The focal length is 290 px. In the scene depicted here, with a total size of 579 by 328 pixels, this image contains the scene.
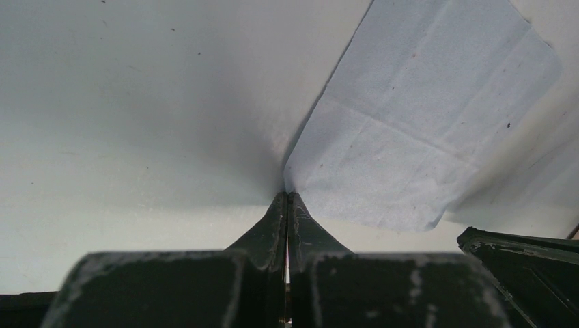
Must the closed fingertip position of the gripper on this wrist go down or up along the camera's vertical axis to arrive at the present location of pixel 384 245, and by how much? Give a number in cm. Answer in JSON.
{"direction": "down", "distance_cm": 4.0}

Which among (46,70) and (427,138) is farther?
(427,138)

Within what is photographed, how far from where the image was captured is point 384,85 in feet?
0.449

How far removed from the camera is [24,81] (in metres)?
0.090

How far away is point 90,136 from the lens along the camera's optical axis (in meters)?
0.105

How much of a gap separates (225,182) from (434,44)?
11.6 cm

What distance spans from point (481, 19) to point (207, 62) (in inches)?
4.98

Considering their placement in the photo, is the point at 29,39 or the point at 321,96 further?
the point at 321,96

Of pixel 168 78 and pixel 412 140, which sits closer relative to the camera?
pixel 168 78

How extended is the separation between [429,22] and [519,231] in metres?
0.254

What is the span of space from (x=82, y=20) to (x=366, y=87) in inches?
4.27

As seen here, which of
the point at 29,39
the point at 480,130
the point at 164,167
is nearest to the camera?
the point at 29,39

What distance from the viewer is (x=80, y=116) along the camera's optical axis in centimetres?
10.1

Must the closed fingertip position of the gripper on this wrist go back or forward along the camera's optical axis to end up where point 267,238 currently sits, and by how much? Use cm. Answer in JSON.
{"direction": "back", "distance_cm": 6.1}

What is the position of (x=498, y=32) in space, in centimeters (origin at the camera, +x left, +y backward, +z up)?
(-10.2, -14.3, 6.5)

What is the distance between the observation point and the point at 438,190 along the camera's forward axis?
196 millimetres

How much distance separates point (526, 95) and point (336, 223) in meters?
0.138

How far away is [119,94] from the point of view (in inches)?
3.99

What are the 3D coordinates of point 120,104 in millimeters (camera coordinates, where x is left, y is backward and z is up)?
(60, -103, 22)

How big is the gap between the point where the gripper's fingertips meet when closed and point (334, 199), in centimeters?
3.1

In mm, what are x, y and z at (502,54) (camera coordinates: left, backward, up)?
(-110, -151, 58)

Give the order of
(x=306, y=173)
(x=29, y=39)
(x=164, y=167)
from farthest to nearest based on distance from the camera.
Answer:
1. (x=306, y=173)
2. (x=164, y=167)
3. (x=29, y=39)

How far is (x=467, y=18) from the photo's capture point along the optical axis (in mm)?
133

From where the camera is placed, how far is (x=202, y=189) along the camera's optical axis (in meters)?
0.134

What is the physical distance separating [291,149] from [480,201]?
0.171 m

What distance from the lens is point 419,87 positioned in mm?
144

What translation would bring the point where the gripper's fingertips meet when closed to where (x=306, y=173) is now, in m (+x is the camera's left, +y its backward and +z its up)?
(-0.009, 0.000, 0.013)
